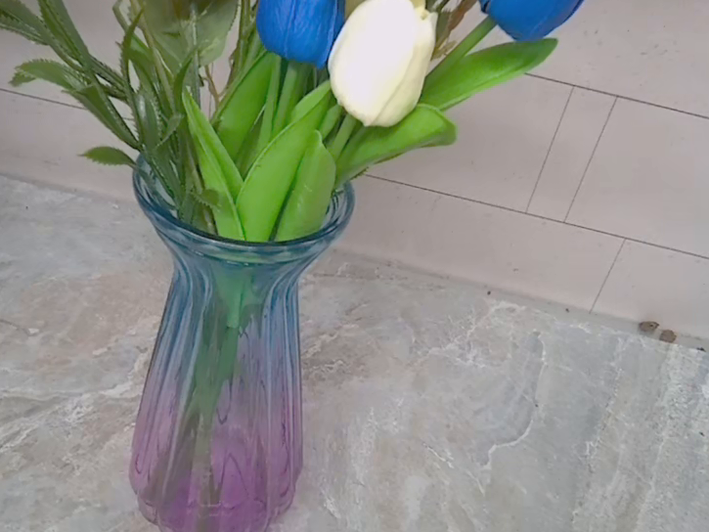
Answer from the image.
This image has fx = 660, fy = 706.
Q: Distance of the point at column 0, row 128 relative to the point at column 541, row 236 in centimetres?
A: about 52.6 cm
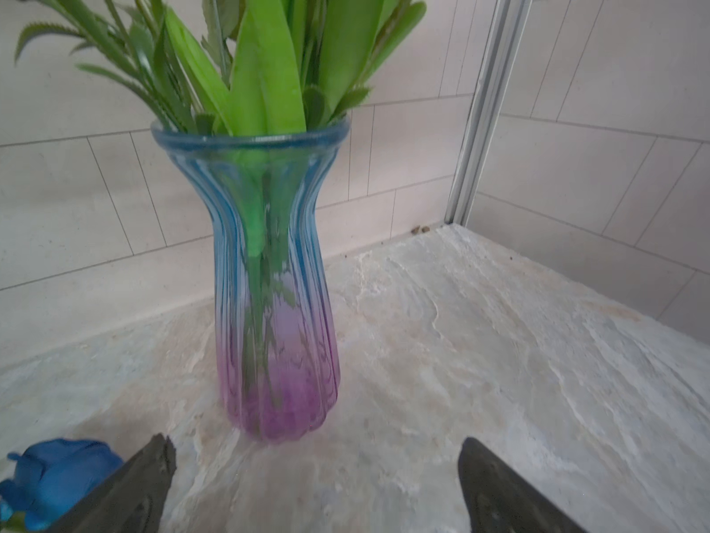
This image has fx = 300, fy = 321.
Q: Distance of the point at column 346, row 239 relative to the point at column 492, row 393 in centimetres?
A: about 28.3 cm
